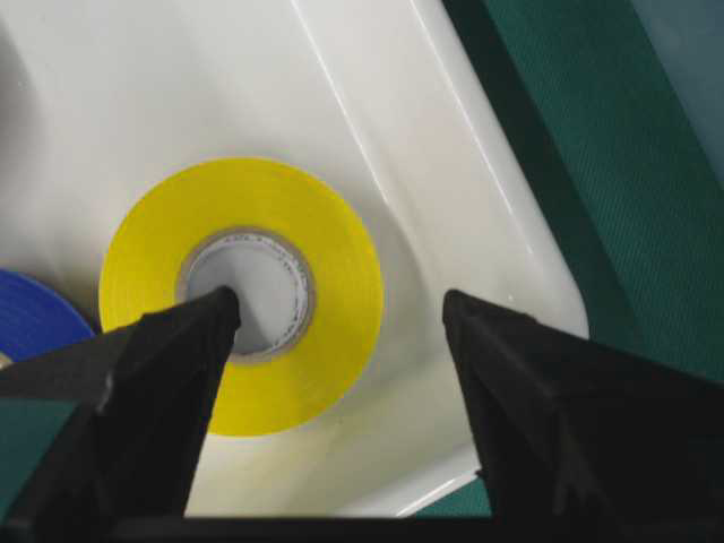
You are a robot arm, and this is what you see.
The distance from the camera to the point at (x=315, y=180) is 0.201 metres.
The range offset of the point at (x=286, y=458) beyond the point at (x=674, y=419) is 0.122 metres.
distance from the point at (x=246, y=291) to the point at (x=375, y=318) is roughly 0.036 metres
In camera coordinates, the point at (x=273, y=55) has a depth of 0.221 metres.
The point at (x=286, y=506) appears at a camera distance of 0.186 metres.
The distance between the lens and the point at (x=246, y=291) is 0.197 metres.
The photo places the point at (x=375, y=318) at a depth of 0.201 metres.
